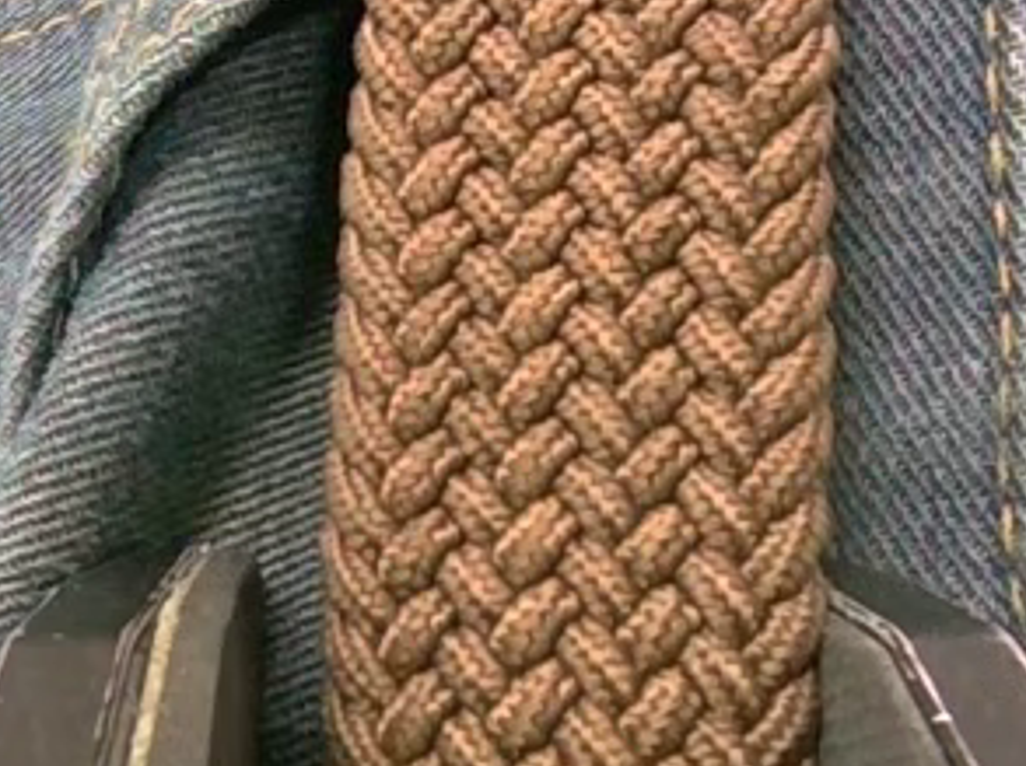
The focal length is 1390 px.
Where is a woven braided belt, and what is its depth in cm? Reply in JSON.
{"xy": [576, 533], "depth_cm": 8.0}
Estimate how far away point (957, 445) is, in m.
0.09
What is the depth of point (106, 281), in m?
0.09
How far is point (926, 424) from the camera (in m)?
0.09
